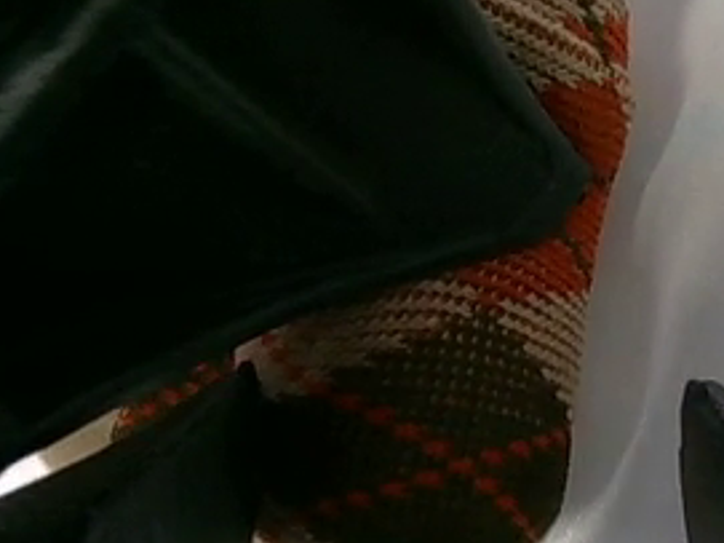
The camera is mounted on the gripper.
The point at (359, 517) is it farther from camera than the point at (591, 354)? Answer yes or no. no
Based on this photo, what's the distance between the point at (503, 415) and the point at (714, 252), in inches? 1.9 in
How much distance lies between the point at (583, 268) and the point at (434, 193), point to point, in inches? 1.5 in
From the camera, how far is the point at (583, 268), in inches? 5.8 in
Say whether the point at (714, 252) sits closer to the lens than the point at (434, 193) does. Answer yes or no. no
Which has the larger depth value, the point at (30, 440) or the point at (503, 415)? the point at (503, 415)
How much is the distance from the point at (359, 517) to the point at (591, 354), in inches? 2.0 in
